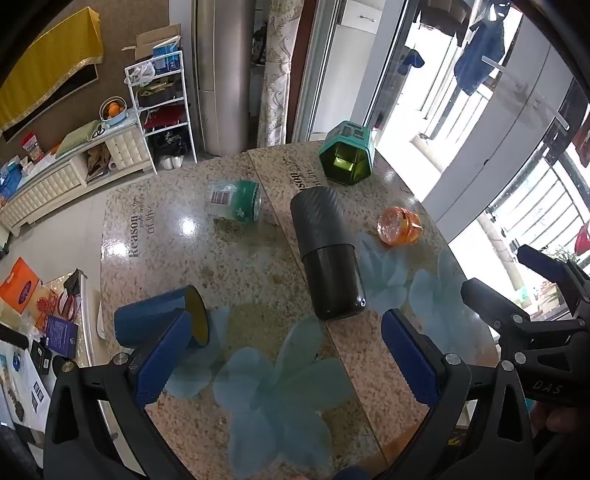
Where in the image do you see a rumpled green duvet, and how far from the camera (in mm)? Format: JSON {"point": null, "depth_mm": null}
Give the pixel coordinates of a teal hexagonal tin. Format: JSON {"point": [346, 156]}
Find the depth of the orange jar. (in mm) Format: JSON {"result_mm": 325}
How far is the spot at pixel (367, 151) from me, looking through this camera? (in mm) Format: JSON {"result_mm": 354}
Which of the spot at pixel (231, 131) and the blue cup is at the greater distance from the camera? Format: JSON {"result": "spot at pixel (231, 131)"}
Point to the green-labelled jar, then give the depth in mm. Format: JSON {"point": [236, 199], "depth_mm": 312}
